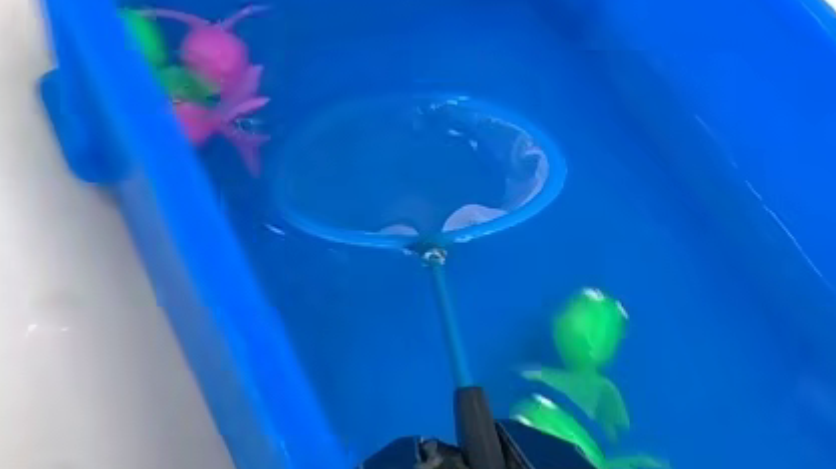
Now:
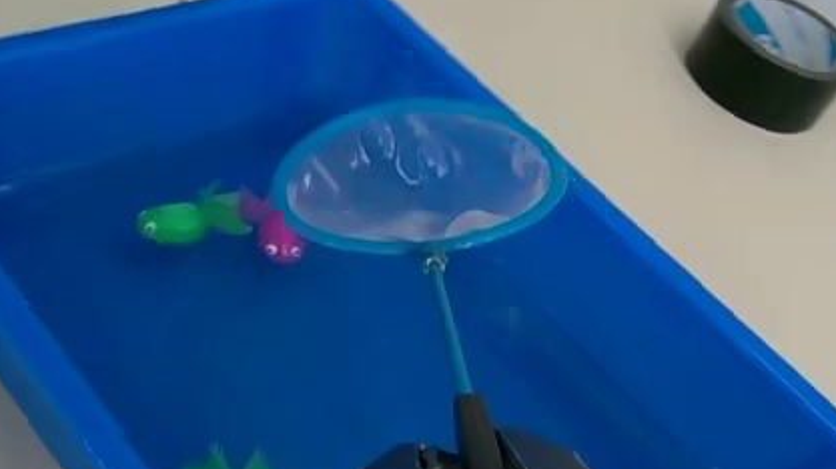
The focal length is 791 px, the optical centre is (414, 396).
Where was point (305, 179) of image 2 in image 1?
moved
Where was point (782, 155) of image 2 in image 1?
out of view
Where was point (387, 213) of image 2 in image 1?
moved
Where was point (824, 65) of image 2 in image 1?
out of view
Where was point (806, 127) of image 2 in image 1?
out of view
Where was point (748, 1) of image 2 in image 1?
out of view
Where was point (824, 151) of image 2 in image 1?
out of view
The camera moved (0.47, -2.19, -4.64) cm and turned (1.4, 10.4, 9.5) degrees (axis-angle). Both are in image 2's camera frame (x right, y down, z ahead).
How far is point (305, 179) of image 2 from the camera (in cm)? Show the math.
Same point in image 1: it moved, so can't triangulate
Estimated depth ≈ 20.8 cm
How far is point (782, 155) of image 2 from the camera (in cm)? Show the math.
Same point in image 1: out of view, so can't triangulate
Estimated depth ≈ 46.5 cm
